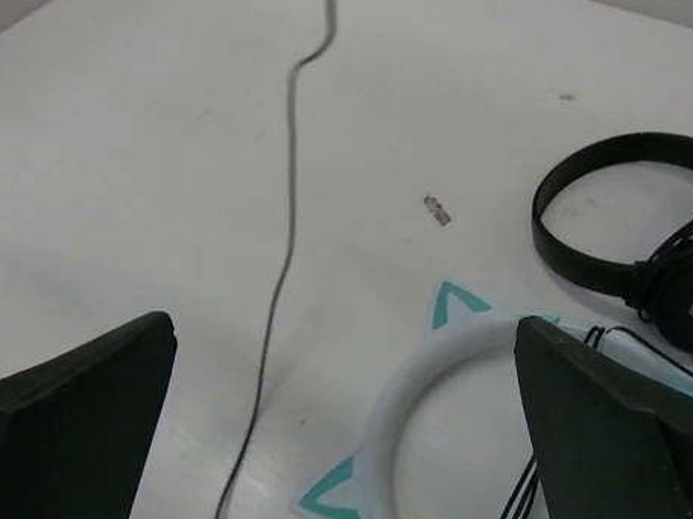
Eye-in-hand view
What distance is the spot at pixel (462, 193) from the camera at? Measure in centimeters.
About 45.5 cm.
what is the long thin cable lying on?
a white surface
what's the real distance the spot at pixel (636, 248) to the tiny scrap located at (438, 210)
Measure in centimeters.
About 14.2 cm.
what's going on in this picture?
two dark gripper fingers are over a white surface with a thin cable, a black headset-like item and a white ring with teal-trimmed pointed ears.
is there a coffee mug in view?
no, there isn't one
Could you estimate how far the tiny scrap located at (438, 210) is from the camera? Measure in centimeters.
About 44.9 cm.
